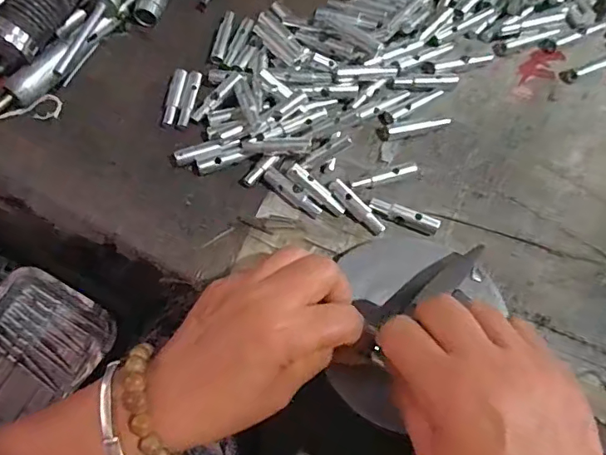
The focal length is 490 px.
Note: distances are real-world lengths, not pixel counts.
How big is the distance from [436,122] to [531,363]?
0.213 metres

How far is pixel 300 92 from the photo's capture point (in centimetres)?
37.5

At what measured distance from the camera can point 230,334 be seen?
0.889 ft

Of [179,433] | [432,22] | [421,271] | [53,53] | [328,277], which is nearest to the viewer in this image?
[179,433]

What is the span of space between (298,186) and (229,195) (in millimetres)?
53

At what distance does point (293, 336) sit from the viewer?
26.5 centimetres

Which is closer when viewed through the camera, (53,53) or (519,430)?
(519,430)

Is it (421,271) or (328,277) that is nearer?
(328,277)

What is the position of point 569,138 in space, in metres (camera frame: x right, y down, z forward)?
(0.205, -0.070, 0.412)

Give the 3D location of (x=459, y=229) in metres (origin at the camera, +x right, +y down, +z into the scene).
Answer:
(0.110, 0.001, 0.370)

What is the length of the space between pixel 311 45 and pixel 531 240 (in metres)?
0.225

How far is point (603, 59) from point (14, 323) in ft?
2.372

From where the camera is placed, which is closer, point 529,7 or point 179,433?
point 179,433

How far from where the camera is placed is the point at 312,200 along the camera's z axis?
0.366 meters

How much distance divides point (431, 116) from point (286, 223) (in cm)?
14.7

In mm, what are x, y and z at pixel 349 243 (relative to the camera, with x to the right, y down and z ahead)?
(31, 11, 358)

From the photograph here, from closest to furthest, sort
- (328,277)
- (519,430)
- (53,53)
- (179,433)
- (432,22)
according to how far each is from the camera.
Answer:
(519,430)
(179,433)
(328,277)
(53,53)
(432,22)

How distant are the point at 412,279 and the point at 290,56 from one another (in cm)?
20.4

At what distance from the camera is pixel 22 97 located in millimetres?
372

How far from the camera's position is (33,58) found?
14.48 inches

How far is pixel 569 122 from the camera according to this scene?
0.418 m

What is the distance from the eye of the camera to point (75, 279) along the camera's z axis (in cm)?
82.4

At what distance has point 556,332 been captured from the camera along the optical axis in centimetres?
34.9
